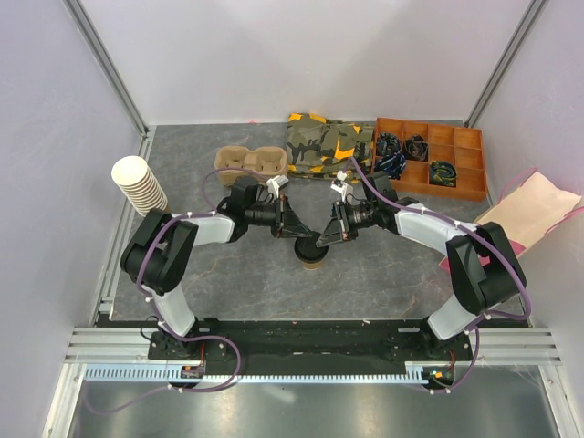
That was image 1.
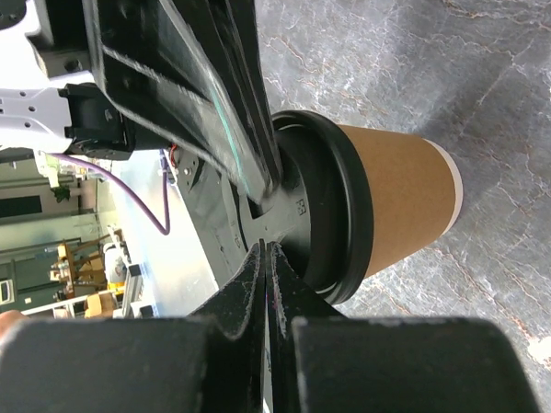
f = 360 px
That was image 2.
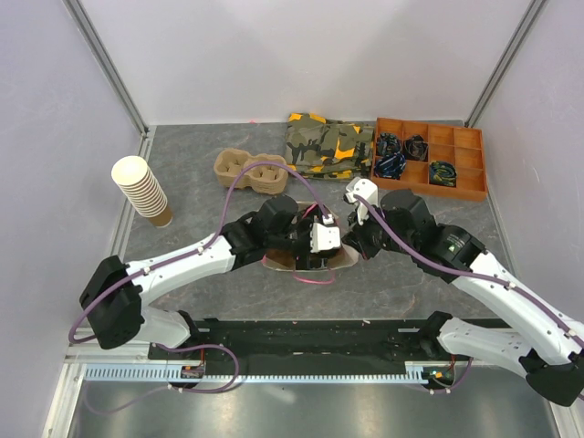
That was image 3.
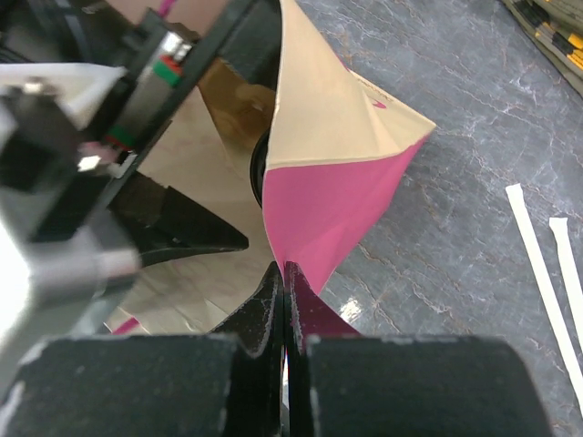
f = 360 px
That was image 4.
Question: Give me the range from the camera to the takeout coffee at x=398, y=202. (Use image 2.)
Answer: 14.6 cm

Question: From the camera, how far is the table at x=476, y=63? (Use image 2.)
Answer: 17.3 cm

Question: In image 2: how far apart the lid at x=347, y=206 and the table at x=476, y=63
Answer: 10.9 cm

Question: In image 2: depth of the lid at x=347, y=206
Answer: 12.9 cm

